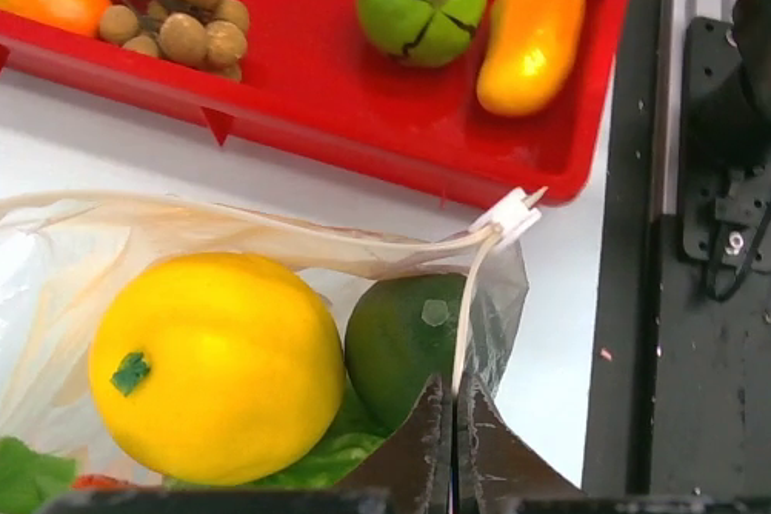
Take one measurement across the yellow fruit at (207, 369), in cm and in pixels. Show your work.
Actual size ~ 7.8 cm
Opposite edges: (90, 369), (343, 369)
Size in pixels = 343 - 90 = 253 px
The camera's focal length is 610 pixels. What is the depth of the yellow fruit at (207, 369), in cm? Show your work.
Distance = focal length * actual size / size in pixels = 610 * 7.8 / 253 = 18.8 cm
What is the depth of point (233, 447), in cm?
18.3
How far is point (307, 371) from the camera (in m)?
0.193
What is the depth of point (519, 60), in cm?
38.0
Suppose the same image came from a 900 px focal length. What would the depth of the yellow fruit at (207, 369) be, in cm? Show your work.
Distance = focal length * actual size / size in pixels = 900 * 7.8 / 253 = 27.7 cm
